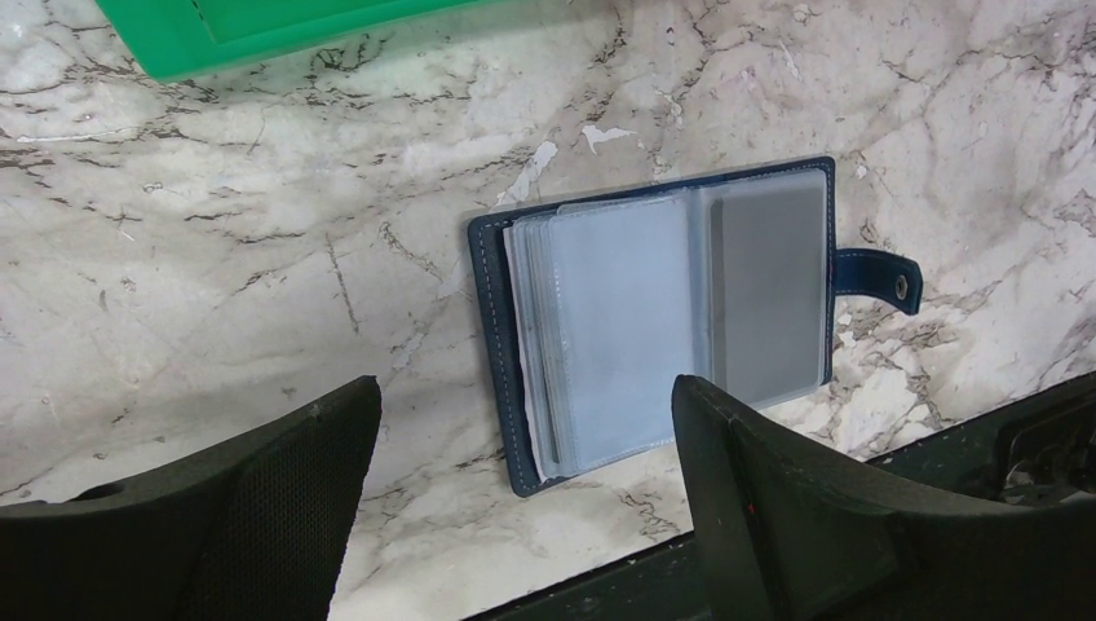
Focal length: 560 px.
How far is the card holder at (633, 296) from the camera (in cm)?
21.0
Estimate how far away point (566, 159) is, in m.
0.190
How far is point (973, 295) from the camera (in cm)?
29.9
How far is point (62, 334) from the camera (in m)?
0.146
